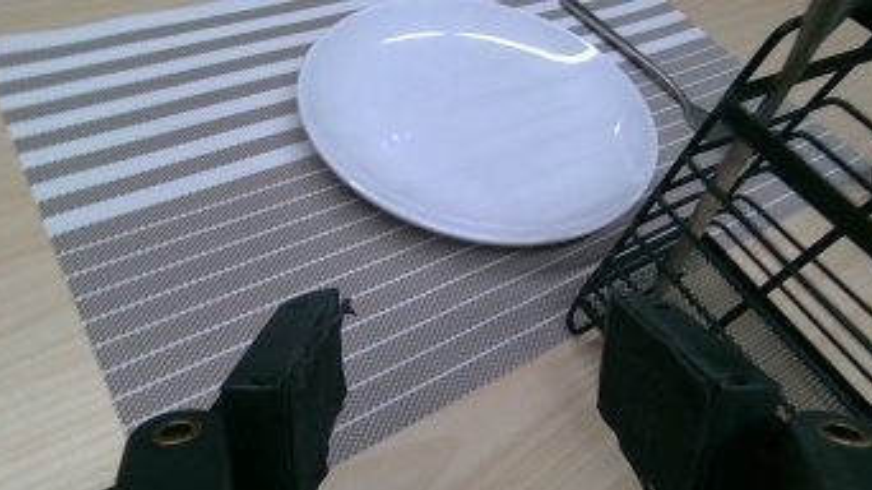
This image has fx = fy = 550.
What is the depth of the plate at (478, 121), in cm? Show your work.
True size ≈ 19.5 cm
Edges: (305, 63), (648, 178)
Size in pixels = √((648 − 305)² + (178 − 63)²) = 362 px
Distance from the camera = focal length × true size / size in pixels = 550 × 19.5 / 362 = 29.6 cm
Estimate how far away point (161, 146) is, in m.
0.28
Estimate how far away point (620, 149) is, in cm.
30.9
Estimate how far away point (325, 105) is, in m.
0.29
